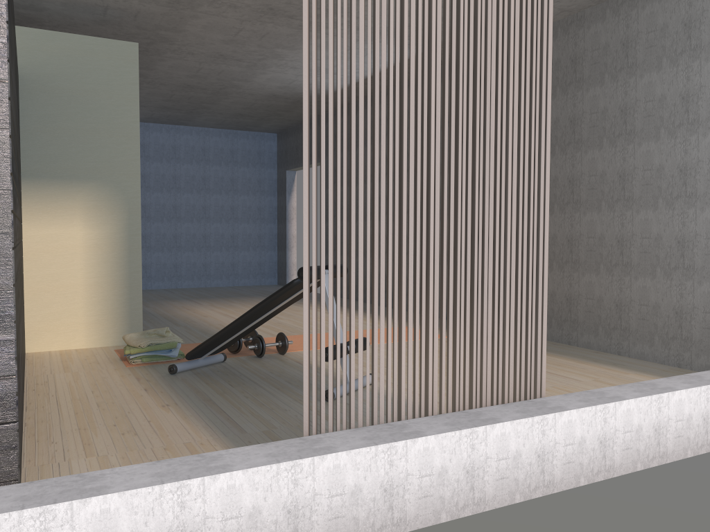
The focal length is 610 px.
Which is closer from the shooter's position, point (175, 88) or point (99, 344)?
point (99, 344)

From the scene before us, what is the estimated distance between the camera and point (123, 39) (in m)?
5.81

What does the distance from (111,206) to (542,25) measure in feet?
12.4

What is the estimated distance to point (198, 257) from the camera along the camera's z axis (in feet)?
35.0

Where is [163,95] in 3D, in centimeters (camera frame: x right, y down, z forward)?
(-254, -226, 813)

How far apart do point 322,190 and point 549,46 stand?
1193 millimetres

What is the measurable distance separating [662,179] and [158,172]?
26.5 feet

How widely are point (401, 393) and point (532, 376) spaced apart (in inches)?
25.1

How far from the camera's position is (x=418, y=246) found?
88.6 inches

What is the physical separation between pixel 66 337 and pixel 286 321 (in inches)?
90.5

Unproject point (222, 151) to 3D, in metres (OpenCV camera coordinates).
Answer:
(-2.32, -2.01, 10.76)

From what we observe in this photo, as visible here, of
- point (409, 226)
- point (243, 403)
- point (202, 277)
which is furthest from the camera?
point (202, 277)

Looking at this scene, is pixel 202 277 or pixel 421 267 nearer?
pixel 421 267

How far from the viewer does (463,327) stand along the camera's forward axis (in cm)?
236

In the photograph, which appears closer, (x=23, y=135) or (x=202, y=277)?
(x=23, y=135)

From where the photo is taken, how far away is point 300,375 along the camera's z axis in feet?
13.4

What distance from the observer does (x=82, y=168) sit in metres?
4.94

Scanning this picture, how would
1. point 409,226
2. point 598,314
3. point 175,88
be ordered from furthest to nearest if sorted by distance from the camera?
point 175,88, point 598,314, point 409,226

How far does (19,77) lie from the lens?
4.71 meters

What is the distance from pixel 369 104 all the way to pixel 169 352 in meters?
2.97

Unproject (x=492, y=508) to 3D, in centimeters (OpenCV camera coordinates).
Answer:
(49, 87, 220)

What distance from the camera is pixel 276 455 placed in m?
1.87

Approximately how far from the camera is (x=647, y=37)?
14.8ft
